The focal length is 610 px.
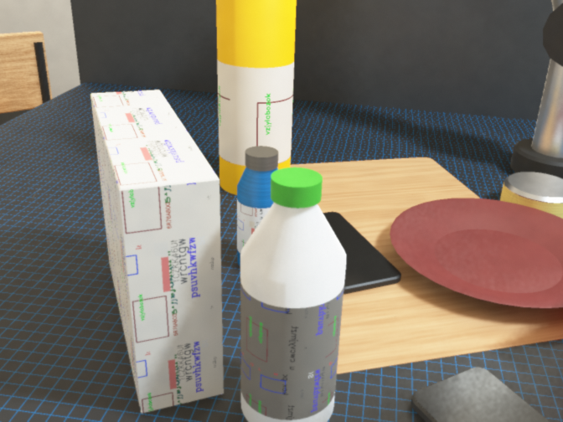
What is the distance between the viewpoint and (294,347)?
366 millimetres

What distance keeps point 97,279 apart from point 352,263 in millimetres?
236

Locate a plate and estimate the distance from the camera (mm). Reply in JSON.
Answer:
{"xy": [499, 251], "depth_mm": 618}

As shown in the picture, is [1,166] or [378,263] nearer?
[378,263]

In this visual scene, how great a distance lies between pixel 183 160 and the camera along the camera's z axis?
384mm

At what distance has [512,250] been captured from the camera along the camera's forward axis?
62.0cm

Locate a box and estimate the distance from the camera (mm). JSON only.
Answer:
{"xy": [162, 247], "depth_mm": 367}

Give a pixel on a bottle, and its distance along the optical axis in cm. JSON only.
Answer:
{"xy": [291, 306], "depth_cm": 35.3}

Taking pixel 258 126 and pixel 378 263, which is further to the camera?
pixel 258 126

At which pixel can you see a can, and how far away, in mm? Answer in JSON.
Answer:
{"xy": [541, 192], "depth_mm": 682}

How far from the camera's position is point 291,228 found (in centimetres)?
34.8

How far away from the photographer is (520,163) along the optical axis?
80.8 cm

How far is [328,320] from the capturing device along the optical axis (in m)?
0.37

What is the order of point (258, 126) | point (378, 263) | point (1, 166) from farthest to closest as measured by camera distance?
point (1, 166)
point (258, 126)
point (378, 263)

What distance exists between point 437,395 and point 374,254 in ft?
0.64

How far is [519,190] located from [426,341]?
28.5cm

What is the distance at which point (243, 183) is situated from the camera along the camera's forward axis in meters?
0.55

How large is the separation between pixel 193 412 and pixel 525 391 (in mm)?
241

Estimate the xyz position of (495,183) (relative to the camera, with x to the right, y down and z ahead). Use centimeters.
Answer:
(28.5, -3.6, 79.3)

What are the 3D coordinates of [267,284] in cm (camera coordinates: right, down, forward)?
(-0.8, 4.2, 35.0)

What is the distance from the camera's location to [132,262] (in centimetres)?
36.4
